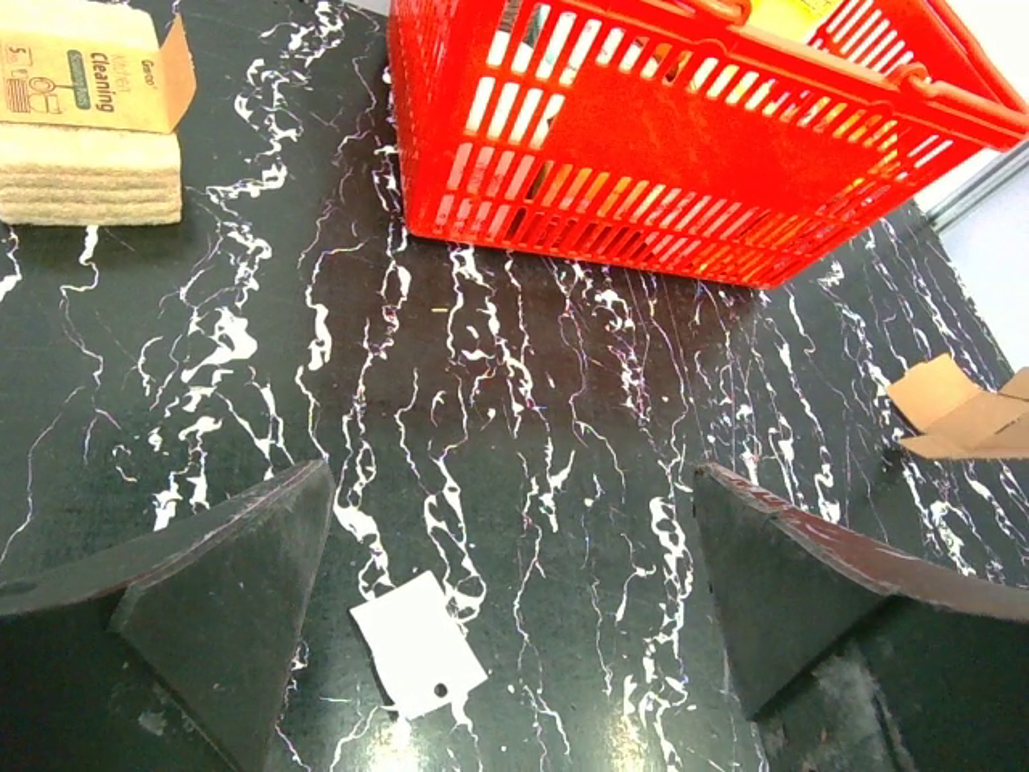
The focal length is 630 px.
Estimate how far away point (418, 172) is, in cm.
43.0
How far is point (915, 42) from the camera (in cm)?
52.5
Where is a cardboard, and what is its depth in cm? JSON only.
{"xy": [967, 422], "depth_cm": 57.8}
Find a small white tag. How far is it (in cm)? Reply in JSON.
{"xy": [426, 666], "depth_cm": 33.5}
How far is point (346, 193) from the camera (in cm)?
48.7
